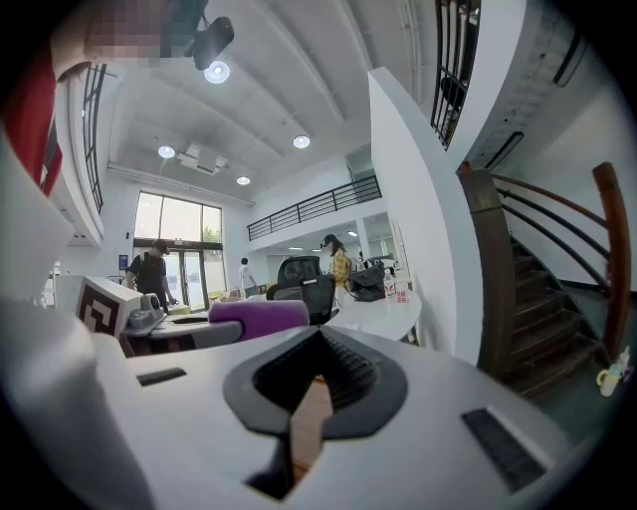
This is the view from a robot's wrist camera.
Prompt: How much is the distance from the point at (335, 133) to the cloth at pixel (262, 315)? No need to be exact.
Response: 6.4 m

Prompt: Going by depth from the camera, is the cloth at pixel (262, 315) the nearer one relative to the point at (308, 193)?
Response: yes

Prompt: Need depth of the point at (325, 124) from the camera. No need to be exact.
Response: 4.5 m

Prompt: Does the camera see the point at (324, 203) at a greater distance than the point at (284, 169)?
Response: no

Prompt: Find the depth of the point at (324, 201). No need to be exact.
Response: 5.0 m

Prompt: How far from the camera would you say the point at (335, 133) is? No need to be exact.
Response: 4.6 m

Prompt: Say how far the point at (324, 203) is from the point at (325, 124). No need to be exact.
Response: 3.1 m

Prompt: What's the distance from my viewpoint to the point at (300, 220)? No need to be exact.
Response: 5.4 m

